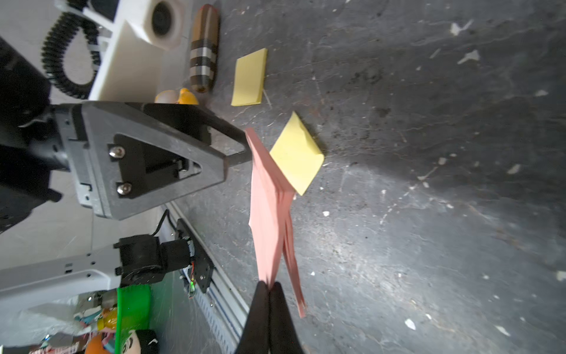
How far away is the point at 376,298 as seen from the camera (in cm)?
19.1

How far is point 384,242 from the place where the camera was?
0.613 ft

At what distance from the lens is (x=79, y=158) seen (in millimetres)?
113

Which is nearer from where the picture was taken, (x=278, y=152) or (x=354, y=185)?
(x=354, y=185)

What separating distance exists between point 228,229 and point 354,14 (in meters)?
0.35

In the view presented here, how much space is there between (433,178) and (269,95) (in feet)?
0.75

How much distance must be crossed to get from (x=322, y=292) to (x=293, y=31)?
12.49 inches

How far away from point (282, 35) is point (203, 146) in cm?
25.1

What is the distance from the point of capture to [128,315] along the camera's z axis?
65.9cm

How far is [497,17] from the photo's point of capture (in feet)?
0.46

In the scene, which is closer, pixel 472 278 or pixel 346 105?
pixel 472 278

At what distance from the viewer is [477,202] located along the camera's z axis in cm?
14.4

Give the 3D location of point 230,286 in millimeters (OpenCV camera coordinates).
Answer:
(-78, 190, 369)

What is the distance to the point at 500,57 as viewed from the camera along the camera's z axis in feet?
0.45

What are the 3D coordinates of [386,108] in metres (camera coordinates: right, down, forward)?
(0.108, -0.061, 0.188)

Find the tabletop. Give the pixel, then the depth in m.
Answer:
[428, 214], 0.164 m

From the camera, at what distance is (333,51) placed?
22.9 cm

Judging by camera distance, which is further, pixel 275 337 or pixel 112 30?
pixel 112 30
